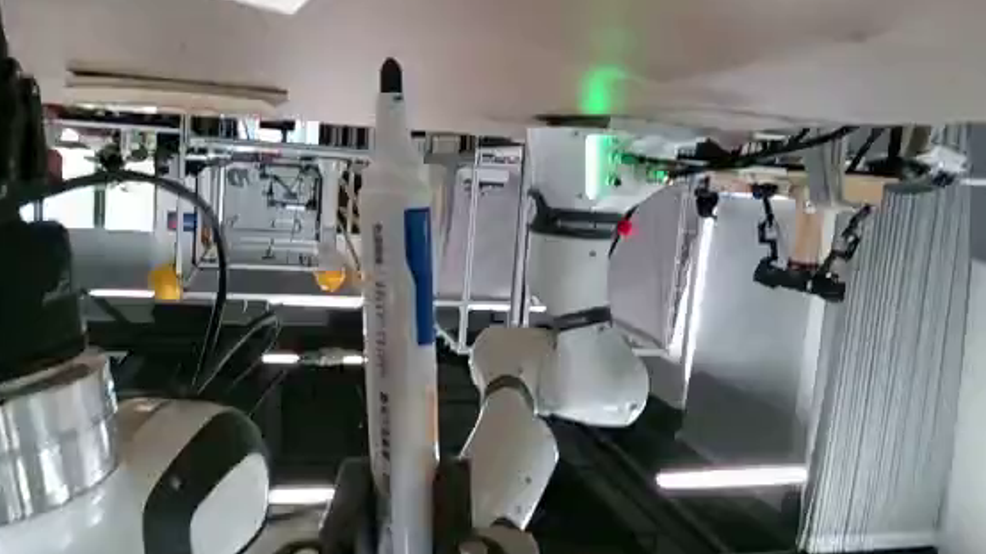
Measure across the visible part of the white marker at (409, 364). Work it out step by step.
True size ≈ 1.4 cm
Edges: (366, 364), (437, 364)
Size in the image = 437 - 366 = 71 px
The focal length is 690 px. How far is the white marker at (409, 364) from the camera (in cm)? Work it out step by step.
Depth = focal length · true size / size in the image = 690 · 1.4 / 71 = 13.6 cm
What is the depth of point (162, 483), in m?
0.321
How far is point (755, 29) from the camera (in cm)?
31.2
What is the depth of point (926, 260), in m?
2.827
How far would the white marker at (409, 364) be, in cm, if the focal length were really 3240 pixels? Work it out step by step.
Depth = focal length · true size / size in the image = 3240 · 1.4 / 71 = 63.9 cm
